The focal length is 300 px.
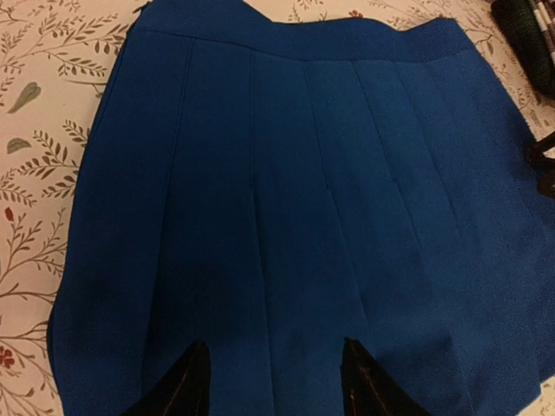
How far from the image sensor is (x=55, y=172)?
0.15m

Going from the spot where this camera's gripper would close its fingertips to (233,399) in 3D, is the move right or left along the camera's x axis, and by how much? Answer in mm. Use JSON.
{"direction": "left", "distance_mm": 23}

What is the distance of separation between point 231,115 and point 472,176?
0.660 ft

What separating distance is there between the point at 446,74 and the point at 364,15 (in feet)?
0.32

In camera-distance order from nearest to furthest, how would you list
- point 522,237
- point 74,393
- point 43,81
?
point 74,393 → point 43,81 → point 522,237

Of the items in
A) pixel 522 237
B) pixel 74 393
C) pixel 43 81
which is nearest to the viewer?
pixel 74 393

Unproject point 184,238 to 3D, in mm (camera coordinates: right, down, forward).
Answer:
(-49, 19, 154)

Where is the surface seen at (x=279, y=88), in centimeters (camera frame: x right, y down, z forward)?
(0.3, -7.8, 19.0)

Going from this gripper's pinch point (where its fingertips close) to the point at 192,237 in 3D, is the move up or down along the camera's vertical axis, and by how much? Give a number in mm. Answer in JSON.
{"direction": "up", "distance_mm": 34}

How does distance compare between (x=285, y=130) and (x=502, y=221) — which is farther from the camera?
(x=502, y=221)

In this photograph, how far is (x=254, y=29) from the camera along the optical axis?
0.20m

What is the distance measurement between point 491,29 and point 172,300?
524 mm

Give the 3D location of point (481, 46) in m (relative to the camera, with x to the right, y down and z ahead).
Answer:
(0.273, -0.209, 0.286)

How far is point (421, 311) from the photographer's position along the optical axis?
17.1 cm

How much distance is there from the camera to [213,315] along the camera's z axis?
147 mm

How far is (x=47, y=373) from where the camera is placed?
126 mm

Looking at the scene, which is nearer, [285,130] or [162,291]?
[162,291]

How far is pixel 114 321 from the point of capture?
0.14 metres

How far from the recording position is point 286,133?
182 millimetres

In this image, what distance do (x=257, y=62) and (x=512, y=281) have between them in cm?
27.3

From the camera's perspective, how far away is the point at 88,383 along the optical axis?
0.12 metres

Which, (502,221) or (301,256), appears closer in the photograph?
(301,256)

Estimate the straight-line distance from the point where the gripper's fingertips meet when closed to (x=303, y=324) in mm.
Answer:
66

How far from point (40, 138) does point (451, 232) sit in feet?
0.99

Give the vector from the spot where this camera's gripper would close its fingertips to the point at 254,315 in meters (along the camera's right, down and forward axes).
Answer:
(-0.011, 0.008, 0.057)

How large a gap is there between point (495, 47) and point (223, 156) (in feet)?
1.37

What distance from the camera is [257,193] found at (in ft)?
0.55
